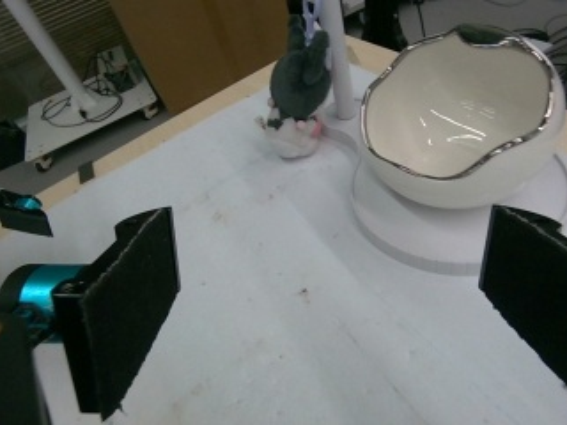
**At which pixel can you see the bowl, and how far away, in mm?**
466,115, 316 mm

